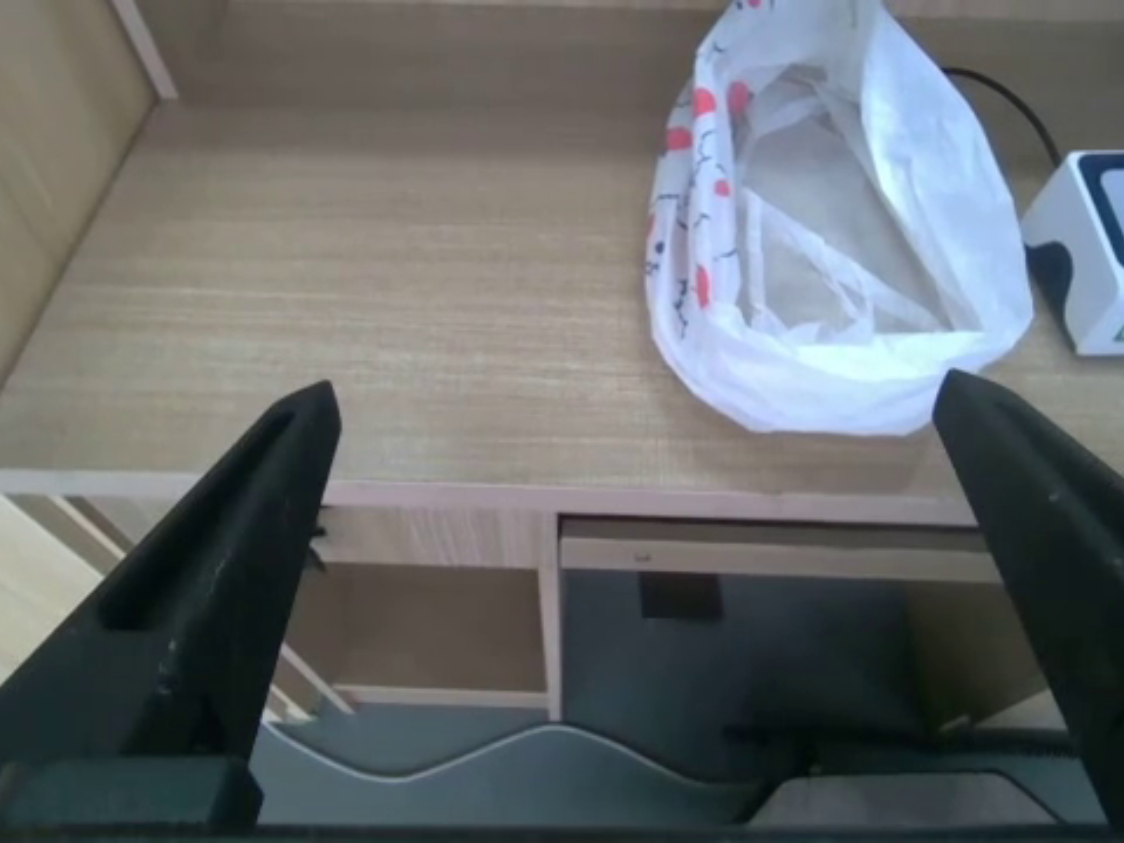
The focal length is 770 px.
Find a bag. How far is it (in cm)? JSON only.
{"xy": [839, 284], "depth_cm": 48.1}
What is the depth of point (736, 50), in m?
0.50
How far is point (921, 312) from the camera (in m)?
0.45
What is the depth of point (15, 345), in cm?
44.3
